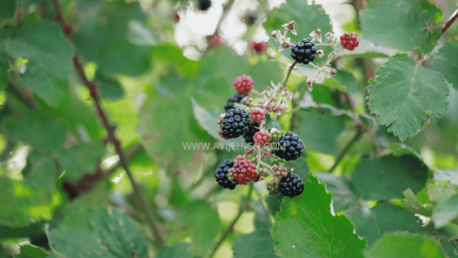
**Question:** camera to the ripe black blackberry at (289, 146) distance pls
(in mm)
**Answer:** approximately 229 mm

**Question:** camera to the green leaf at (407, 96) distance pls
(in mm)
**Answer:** approximately 252 mm

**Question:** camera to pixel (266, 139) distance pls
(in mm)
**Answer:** approximately 230 mm

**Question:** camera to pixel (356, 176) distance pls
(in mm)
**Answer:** approximately 327 mm

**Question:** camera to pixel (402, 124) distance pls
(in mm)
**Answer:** approximately 242 mm

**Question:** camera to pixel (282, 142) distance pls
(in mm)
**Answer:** approximately 231 mm

